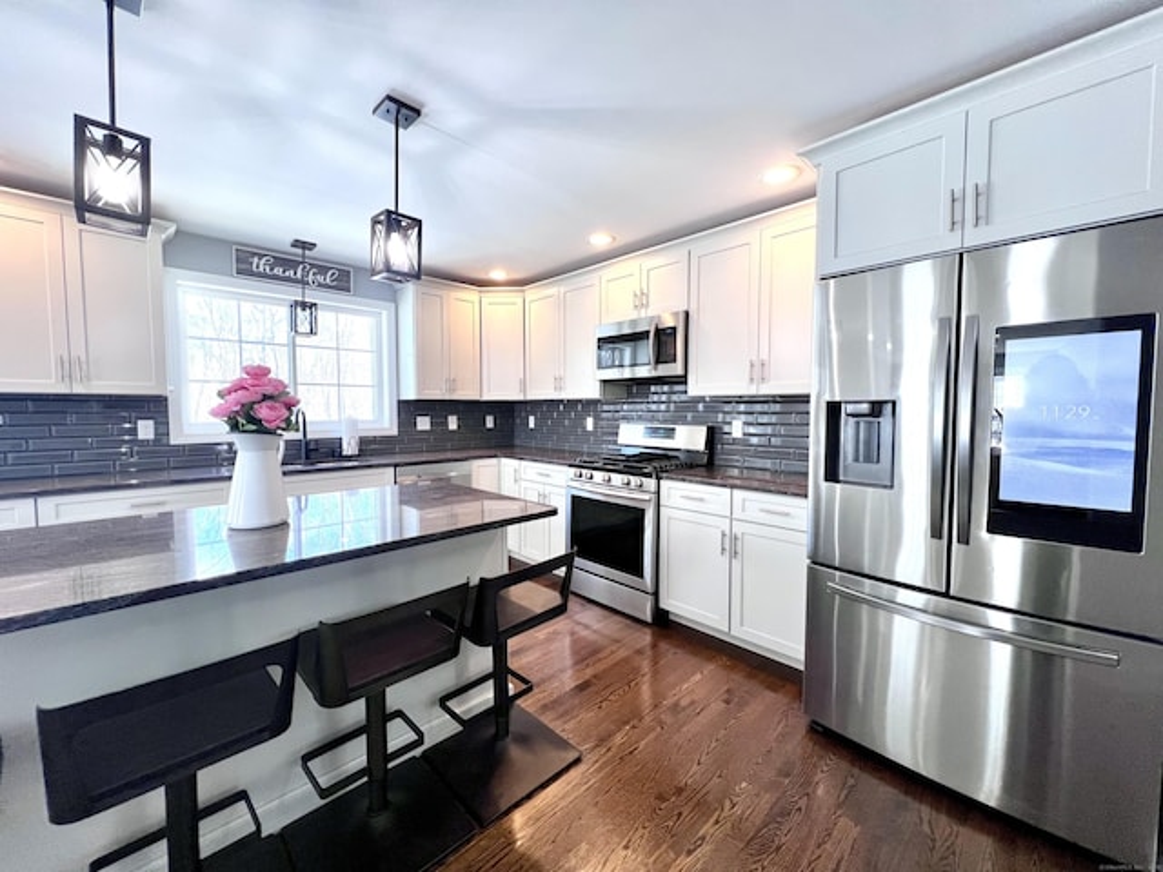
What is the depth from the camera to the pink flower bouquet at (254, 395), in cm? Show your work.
Edge pixels: (211, 408), (298, 408)
Real size across the line of sight ~ 26.4 cm
Size in pixels = 298 - 211 = 87 px
Focal length ~ 500 px
Distance from the camera = focal length * real size / size in pixels = 500 * 26.4 / 87 = 151.7 cm
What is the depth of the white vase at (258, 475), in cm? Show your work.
Edge pixels: (256, 433), (256, 530)
Real size across the line of sight ~ 30.5 cm
Size in pixels = 530 - 433 = 97 px
Distance from the camera = focal length * real size / size in pixels = 500 * 30.5 / 97 = 157.2 cm
